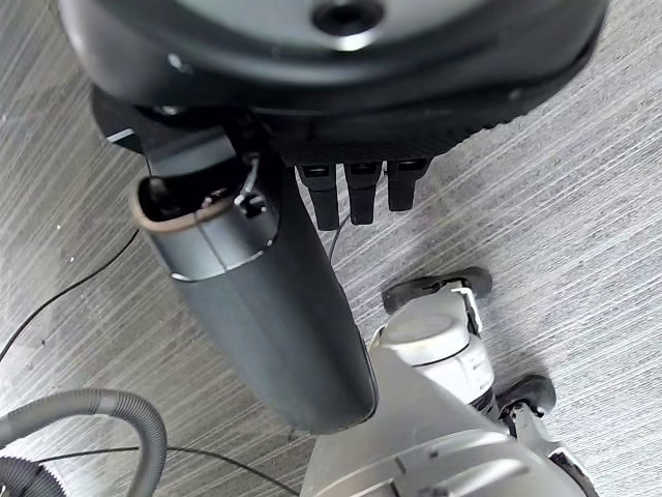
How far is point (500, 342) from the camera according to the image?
1.864 ft

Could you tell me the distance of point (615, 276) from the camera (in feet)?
1.641

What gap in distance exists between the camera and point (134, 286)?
0.874 meters

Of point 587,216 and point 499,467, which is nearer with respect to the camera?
point 499,467

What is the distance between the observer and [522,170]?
52.2 cm

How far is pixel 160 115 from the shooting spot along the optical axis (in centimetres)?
6.0

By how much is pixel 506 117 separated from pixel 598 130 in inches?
23.34

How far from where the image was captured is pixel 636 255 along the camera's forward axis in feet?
1.598

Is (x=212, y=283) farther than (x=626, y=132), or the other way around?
(x=626, y=132)

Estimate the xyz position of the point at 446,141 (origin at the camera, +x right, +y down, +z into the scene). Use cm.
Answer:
(2.7, -2.7, 7.3)

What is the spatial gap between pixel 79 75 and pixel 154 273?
60.0cm

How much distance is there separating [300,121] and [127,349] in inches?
42.66

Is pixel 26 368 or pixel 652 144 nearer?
pixel 652 144

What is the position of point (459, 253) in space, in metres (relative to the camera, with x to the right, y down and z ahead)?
(0.236, -0.009, 0.567)

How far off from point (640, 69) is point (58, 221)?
1419 millimetres

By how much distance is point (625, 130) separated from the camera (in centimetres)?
47.2

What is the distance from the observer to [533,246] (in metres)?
0.531

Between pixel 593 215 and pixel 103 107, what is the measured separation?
0.640 meters

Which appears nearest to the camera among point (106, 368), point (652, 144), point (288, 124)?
point (288, 124)

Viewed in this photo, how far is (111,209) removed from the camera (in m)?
0.869

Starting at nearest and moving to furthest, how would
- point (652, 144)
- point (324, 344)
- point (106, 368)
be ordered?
point (324, 344), point (652, 144), point (106, 368)

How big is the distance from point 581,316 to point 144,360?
3.432 ft

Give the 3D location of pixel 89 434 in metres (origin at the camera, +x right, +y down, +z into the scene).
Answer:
(-0.824, 0.605, 1.064)
